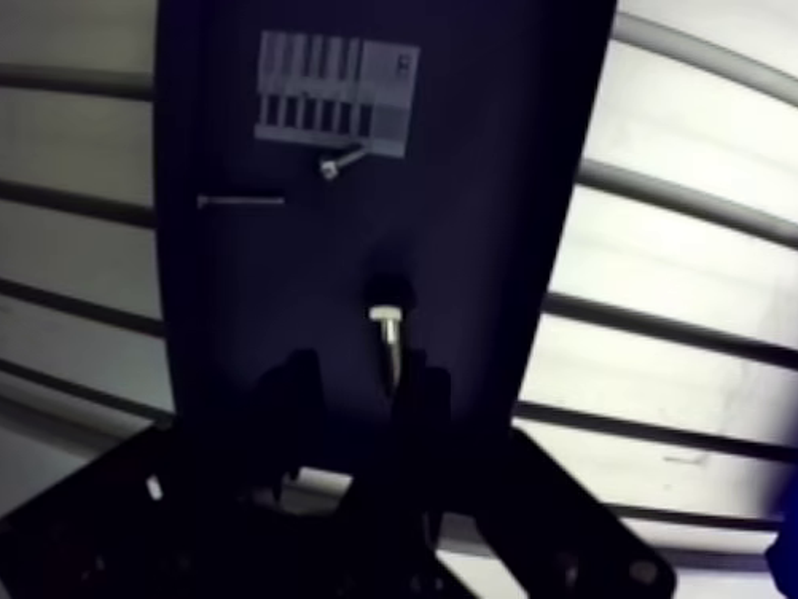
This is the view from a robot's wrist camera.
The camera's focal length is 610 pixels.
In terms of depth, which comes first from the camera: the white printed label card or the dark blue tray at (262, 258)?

the white printed label card

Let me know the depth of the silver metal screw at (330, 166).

approximately 18.3 cm

